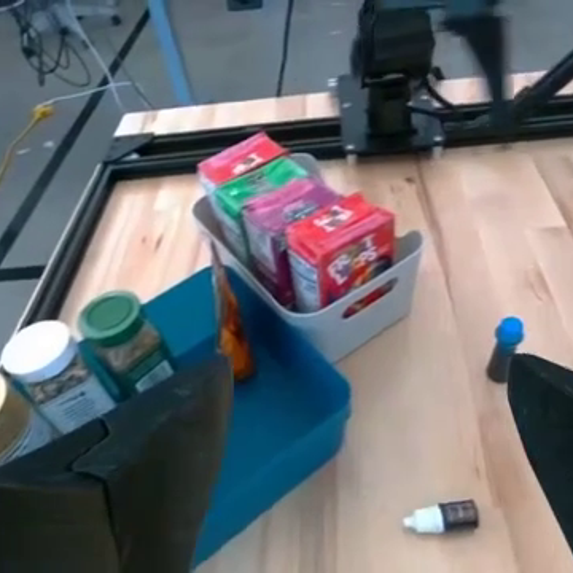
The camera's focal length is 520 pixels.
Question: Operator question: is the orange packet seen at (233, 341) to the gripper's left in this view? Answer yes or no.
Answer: Yes.

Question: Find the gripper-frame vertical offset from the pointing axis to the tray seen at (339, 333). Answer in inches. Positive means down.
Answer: 4.7

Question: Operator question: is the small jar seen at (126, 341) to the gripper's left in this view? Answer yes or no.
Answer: Yes.

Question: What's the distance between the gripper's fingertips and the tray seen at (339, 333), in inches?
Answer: 12.1

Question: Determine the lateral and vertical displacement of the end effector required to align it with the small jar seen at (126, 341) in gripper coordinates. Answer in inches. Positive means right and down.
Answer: (-5.9, 3.9)

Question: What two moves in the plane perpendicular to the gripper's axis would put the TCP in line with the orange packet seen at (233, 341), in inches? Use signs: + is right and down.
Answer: (-3.4, 4.8)

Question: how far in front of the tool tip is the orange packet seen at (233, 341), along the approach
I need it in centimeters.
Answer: 27.3

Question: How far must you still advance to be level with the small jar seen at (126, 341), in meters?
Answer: 0.227

